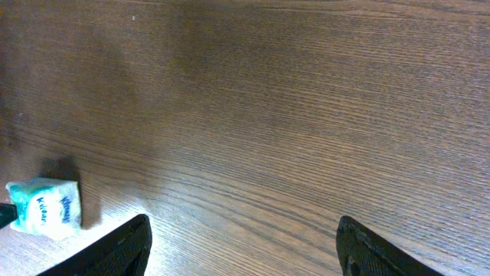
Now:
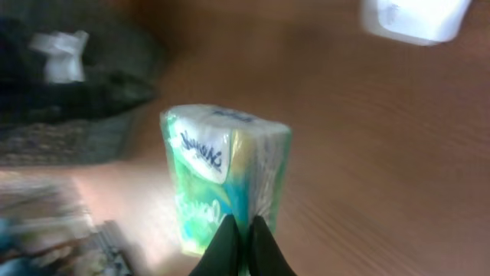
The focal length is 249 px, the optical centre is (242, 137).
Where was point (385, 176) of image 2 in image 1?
[435, 110]
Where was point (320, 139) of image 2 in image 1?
[283, 73]
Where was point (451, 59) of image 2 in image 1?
out of view
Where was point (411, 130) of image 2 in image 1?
[468, 0]
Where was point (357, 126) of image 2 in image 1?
[351, 27]
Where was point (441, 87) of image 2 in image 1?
out of view
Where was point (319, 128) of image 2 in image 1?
[276, 53]
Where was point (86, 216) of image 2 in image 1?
out of view
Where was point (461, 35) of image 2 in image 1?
out of view
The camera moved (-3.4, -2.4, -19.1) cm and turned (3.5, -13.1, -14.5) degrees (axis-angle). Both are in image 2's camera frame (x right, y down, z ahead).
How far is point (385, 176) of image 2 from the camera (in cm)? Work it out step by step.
Same point in image 1: (435, 110)
Lens distortion: small
Corrected for the turn = (435, 110) rotated by (-3.5, 13.1, 14.5) degrees = (547, 190)
Disparity in x = 547 - 385 = 162 px
Pixels from centre = 547 - 242 = 305 px
Depth = (focal length * move right - pixels from centre * move ahead) / disparity = (249 * (-3.4) - 305 * (-19.1)) / 162 = (-846.6 - (-5825.5)) / 162 = 4978.9 / 162 = 30.7 cm
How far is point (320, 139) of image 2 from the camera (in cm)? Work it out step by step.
Same point in image 1: (283, 73)
Lens distortion: small
Corrected for the turn = (283, 73) rotated by (-3.5, 13.1, 14.5) degrees = (358, 105)
Disparity in x = 358 - 320 = 38 px
Pixels from centre = 358 - 242 = 116 px
Depth = (focal length * move right - pixels from centre * move ahead) / disparity = (249 * (-3.4) - 116 * (-19.1)) / 38 = (-846.6 - (-2215.6)) / 38 = 1369 / 38 = 36.0 cm
